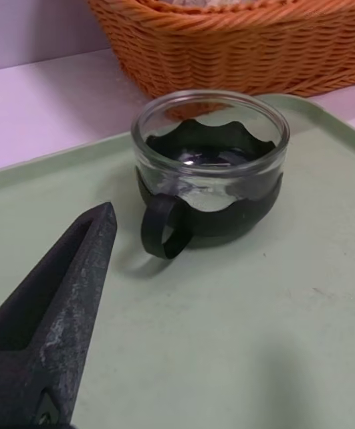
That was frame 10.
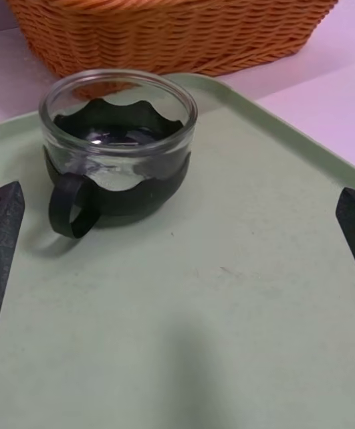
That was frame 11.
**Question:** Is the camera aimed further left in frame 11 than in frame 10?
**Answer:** no

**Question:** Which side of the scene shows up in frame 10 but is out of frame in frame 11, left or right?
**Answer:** left

